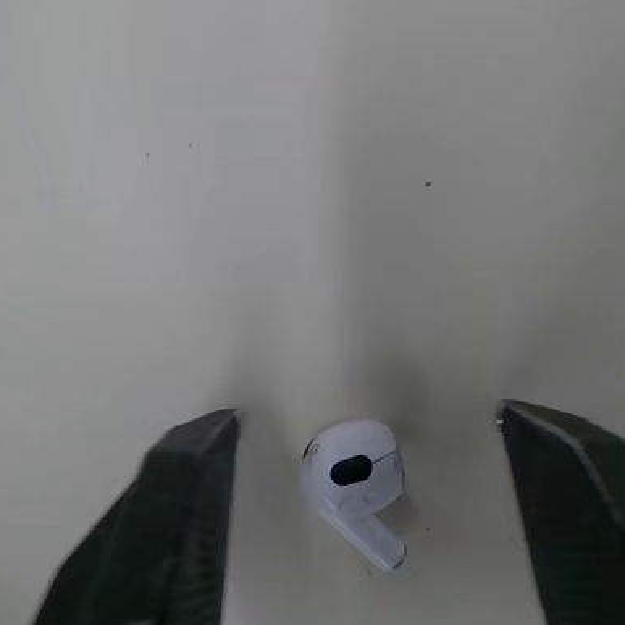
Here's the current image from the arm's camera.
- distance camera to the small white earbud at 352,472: 0.101 meters.
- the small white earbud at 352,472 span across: 0.015 meters.
